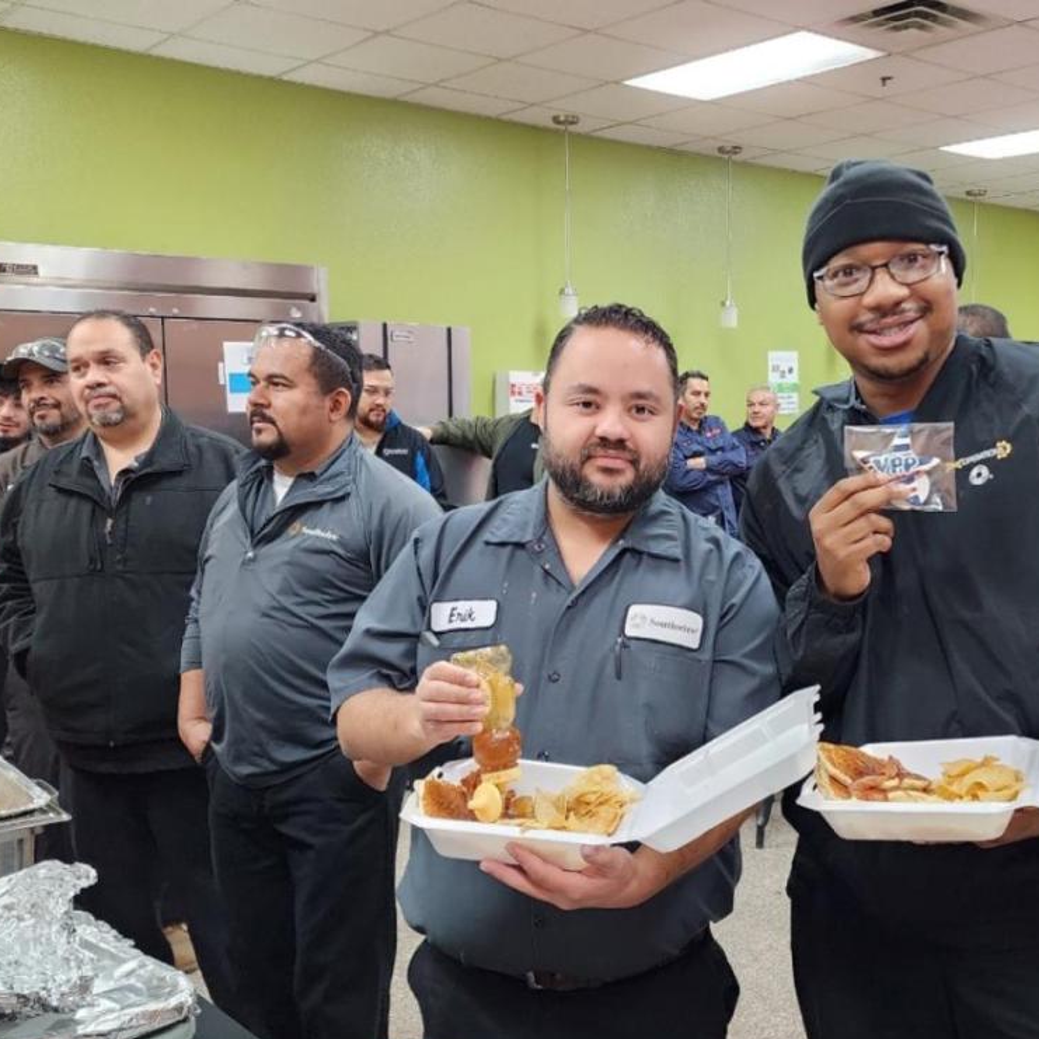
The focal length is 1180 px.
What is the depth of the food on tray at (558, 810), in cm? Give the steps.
Edges: (416, 799), (636, 799)
Real span: about 26.5 cm
Apparent span = 636 - 416 = 220 px
Distance from the camera = focal length * real span / apparent span = 1180 * 26.5 / 220 = 142.1 cm
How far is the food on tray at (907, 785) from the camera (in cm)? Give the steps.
Edges: (814, 769), (1023, 786)
Real span: about 24.8 cm
Apparent span = sqrt((1023 - 814)^2 + (786 - 769)^2) = 210 px
Distance from the camera = focal length * real span / apparent span = 1180 * 24.8 / 210 = 139.4 cm
